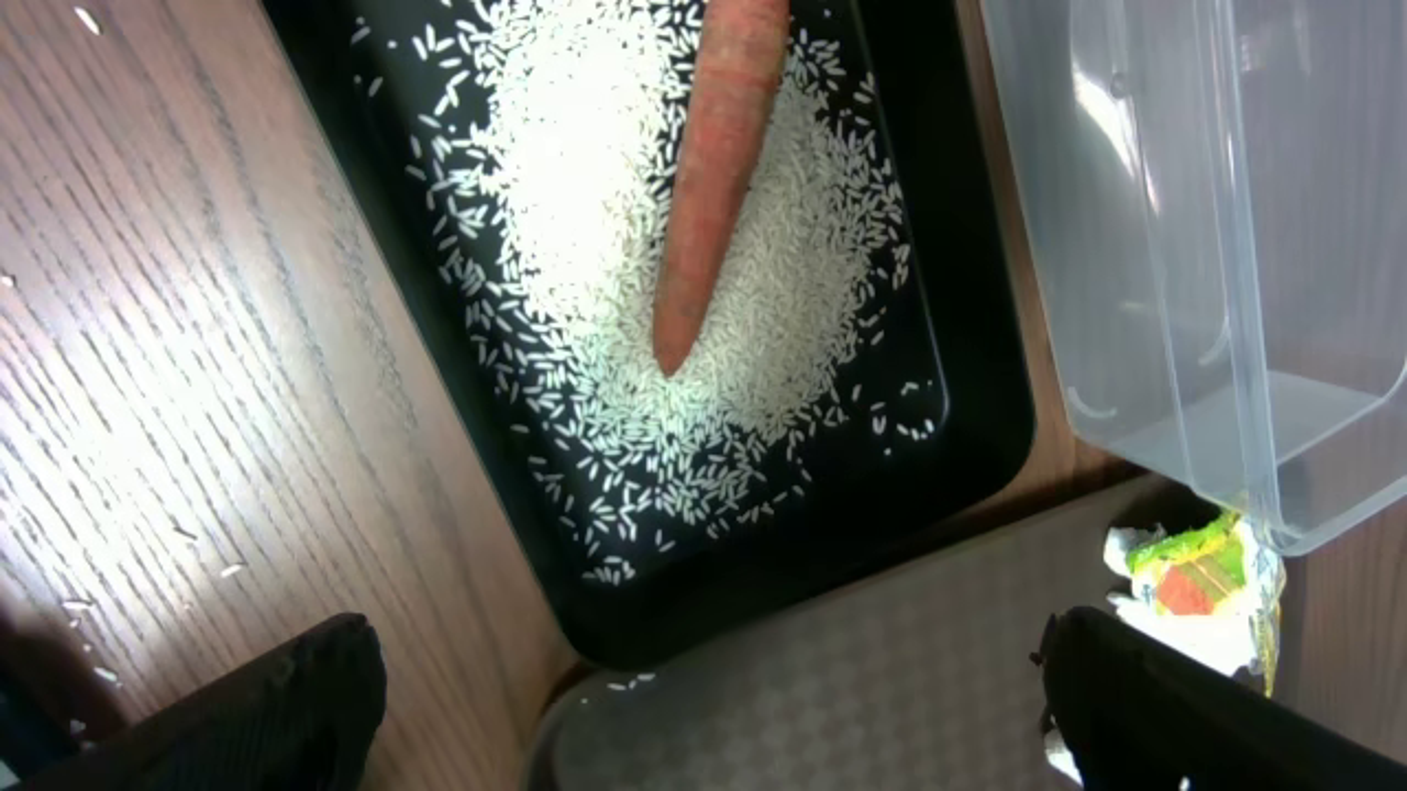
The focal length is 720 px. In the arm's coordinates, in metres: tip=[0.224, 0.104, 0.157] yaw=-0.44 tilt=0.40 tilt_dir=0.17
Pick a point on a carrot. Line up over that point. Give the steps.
Carrot: pixel (739, 62)
Going straight down, the gripper lands at: (551, 387)
Offset right in the picture ≈ 0.056 m
Offset up in the picture ≈ 0.104 m
Picture right, in the arm's axes = (cos(yaw), sin(yaw)) = (cos(-0.44), sin(-0.44)) = (0.905, -0.426)
Picture up, in the arm's axes = (-sin(yaw), cos(yaw)) = (0.426, 0.905)
Move = offset right × picture right + offset up × picture up = 0.056 × (0.905, -0.426) + 0.104 × (0.426, 0.905) = (0.095, 0.070) m
Goal = tip + move = (0.224, 0.104) + (0.095, 0.070) = (0.319, 0.174) m
Length of the move = √(0.095² + 0.070²) = 0.118 m
Lined up before the move (within 0.02 m)? 0.118 ≥ 0.02, so no
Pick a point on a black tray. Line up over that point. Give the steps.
Black tray: pixel (858, 528)
Going straight down, the gripper lands at: (551, 387)
Offset right in the picture ≈ 0.117 m
Offset up in the picture ≈ -0.063 m
Picture right, in the arm's axes = (cos(yaw), sin(yaw)) = (cos(-0.44), sin(-0.44)) = (0.905, -0.426)
Picture up, in the arm's axes = (-sin(yaw), cos(yaw)) = (0.426, 0.905)
Move = offset right × picture right + offset up × picture up = 0.117 × (0.905, -0.426) + (-0.063) × (0.426, 0.905) = (0.079, -0.107) m
Goal = tip + move = (0.224, 0.104) + (0.079, -0.107) = (0.303, -0.003) m
Length of the move = √(0.079² + (-0.107)²) = 0.133 m
Lined up before the move (within 0.02 m)? 0.133 ≥ 0.02, so no
